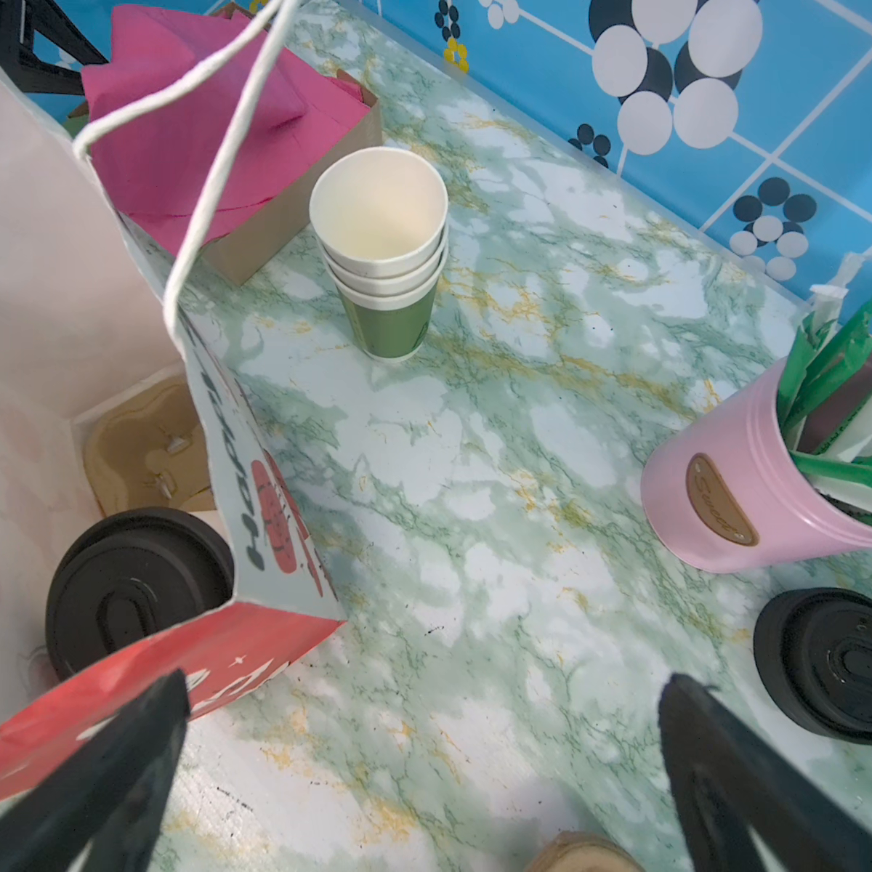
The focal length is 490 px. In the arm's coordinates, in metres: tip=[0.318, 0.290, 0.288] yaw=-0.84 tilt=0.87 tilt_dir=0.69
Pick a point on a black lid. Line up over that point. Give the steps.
Black lid: pixel (839, 661)
Spot straight below the gripper: (392, 666)
Error right in the image ≈ 0.287 m
Error up in the image ≈ 0.006 m
Image right, in the arm's axes = (cos(yaw), sin(yaw)) = (cos(-0.84), sin(-0.84)) = (0.667, -0.745)
Image up, in the arm's axes = (-sin(yaw), cos(yaw)) = (0.745, 0.667)
Move = error right × image right + error up × image up = 0.287 × (0.667, -0.745) + 0.006 × (0.745, 0.667) = (0.196, -0.210) m
Goal = tip + move = (0.318, 0.290) + (0.196, -0.210) = (0.514, 0.080) m
Length of the move = √(0.196² + (-0.210)²) = 0.287 m
Lined up to begin with (within 0.02 m)? 0.287 ≥ 0.02, so no
